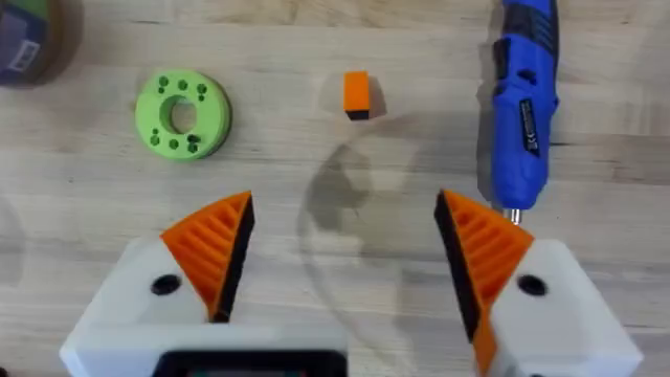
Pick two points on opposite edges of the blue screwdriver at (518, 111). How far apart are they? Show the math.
Real size ≈ 4.9 cm
Edge pixels: (495, 111), (554, 112)
Apparent size = √((554 - 495)² + (112 - 111)²) = 59 px
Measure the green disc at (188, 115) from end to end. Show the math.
Real size ≈ 9.2 cm
Edge pixels: (135, 115), (230, 115)
Apparent size = 230 - 135 = 95 px
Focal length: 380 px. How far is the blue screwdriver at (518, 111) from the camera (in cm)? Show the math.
Distance = focal length · real size / apparent size = 380 · 4.9 / 59 = 31.6 cm
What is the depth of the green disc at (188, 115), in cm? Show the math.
Distance = focal length · real size / apparent size = 380 · 9.2 / 95 = 36.8 cm
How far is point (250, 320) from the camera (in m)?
0.403
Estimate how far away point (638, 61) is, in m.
0.354
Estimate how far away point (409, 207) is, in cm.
38.0
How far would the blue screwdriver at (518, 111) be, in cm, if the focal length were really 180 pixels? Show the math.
Distance = focal length · real size / apparent size = 180 · 4.9 / 59 = 14.9 cm
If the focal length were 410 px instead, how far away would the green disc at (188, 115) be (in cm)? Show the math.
Distance = focal length · real size / apparent size = 410 · 9.2 / 95 = 39.7 cm
